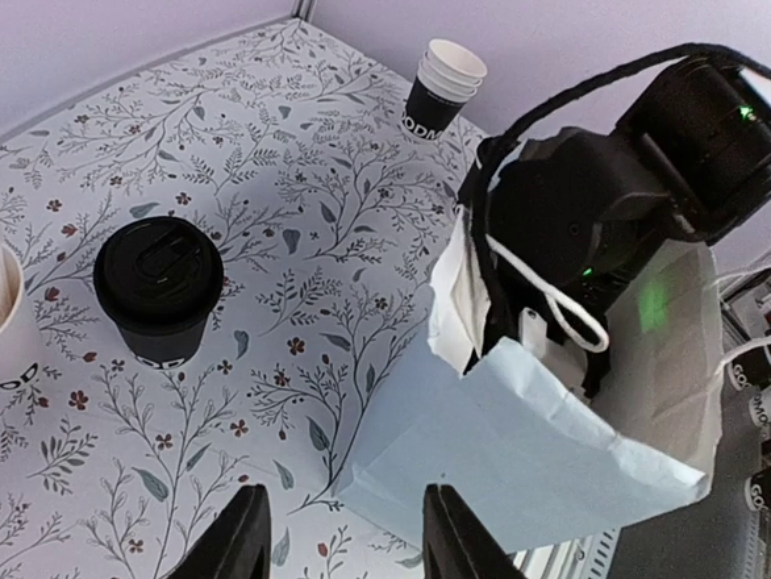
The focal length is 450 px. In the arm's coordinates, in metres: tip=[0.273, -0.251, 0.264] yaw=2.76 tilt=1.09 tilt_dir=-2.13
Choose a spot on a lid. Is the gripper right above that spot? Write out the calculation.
Lid: at (158, 274)
Going straight down, the gripper lands at: (239, 534)
Error right in the picture ≈ -0.079 m
Error up in the picture ≈ 0.144 m
Picture right, in the arm's axes = (cos(yaw), sin(yaw)) = (cos(2.76), sin(2.76)) = (-0.928, 0.372)
Picture up, in the arm's axes = (-sin(yaw), cos(yaw)) = (-0.372, -0.928)
Move = error right × picture right + error up × picture up = -0.079 × (-0.928, 0.372) + 0.144 × (-0.372, -0.928) = (0.020, -0.163) m
New position = tip + move = (0.273, -0.251) + (0.020, -0.163) = (0.293, -0.414) m
Length of the move = √(0.020² + (-0.163)²) = 0.164 m
Lined up (within 0.02 m)? 0.164 ≥ 0.02, so no
